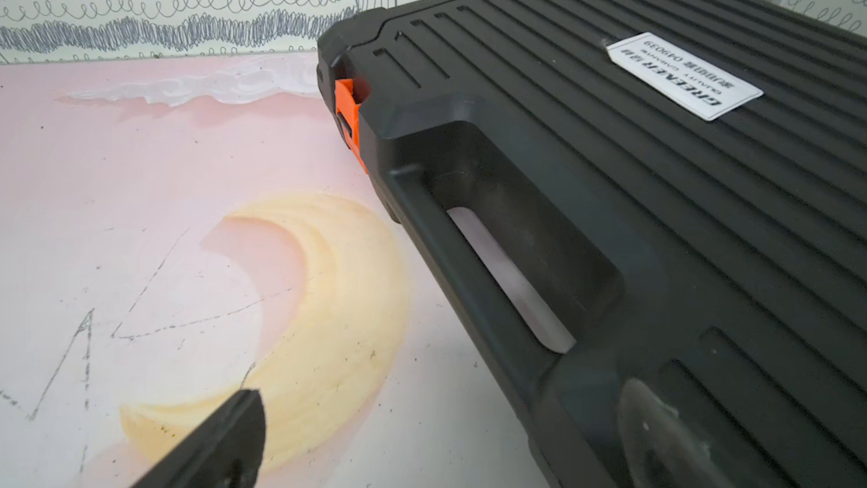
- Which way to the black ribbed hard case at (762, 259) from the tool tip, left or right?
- right
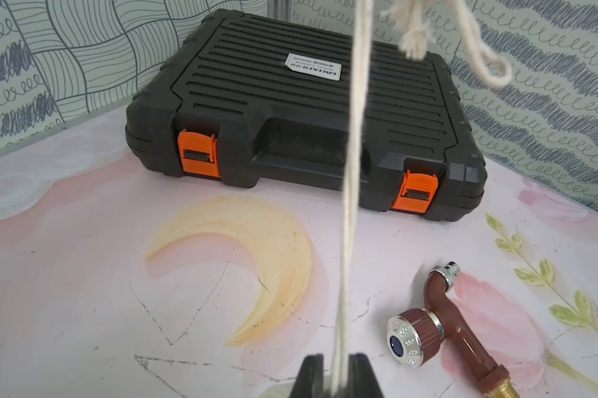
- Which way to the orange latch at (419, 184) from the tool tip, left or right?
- right
